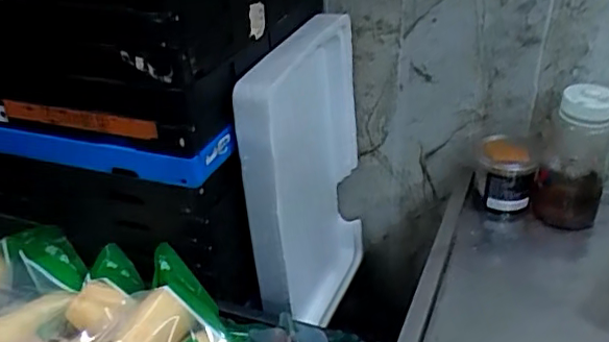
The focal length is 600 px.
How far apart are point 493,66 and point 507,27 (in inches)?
2.32

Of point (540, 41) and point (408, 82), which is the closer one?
point (540, 41)

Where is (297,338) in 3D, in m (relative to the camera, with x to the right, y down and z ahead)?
(-0.008, 0.187, 0.677)

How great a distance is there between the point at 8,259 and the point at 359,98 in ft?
1.89

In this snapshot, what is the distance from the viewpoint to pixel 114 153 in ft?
2.29

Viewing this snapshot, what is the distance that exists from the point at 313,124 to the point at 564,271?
39.4cm

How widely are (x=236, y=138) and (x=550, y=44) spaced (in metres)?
0.47

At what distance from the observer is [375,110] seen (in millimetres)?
1013

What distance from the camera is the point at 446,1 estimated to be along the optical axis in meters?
0.90

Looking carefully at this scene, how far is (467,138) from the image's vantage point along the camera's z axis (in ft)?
3.22

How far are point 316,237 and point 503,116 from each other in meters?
0.36

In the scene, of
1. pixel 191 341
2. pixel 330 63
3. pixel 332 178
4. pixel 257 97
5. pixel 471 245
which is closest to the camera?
pixel 191 341

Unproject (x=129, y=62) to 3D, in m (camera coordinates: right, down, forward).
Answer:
(-0.182, -0.113, 0.629)

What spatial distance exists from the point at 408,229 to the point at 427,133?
7.55 inches

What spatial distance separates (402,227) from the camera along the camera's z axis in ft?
3.61

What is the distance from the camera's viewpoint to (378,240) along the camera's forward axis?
114.0 centimetres

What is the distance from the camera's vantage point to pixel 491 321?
2.314ft

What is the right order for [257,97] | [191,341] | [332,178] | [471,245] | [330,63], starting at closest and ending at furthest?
[191,341], [257,97], [471,245], [330,63], [332,178]

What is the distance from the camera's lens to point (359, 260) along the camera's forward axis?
1.14 m

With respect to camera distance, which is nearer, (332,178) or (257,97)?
(257,97)

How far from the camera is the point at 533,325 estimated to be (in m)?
0.69

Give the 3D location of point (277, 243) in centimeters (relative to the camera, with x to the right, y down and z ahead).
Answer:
(-3.4, 9.1, 76.3)

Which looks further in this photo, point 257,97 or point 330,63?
point 330,63
